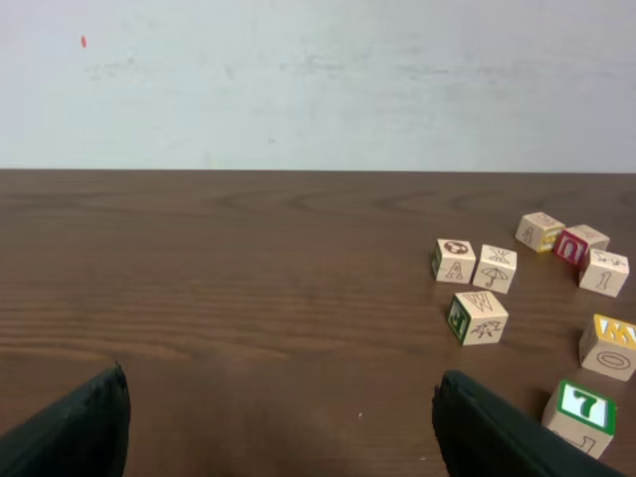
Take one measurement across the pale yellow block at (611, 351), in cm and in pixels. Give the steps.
Actual size ~ 3.9 cm
Edge pixels: (604, 373), (621, 322)
Apparent size = sqrt((621 - 604)**2 + (373 - 322)**2) = 54 px
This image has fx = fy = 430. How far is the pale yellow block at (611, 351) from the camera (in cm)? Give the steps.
Depth = focal length * actual size / apparent size = 430 * 3.9 / 54 = 31.1 cm
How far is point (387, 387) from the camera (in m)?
0.302
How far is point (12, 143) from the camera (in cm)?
58.2
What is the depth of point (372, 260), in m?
0.431
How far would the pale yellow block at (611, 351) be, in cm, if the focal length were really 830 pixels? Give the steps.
Depth = focal length * actual size / apparent size = 830 * 3.9 / 54 = 59.9 cm
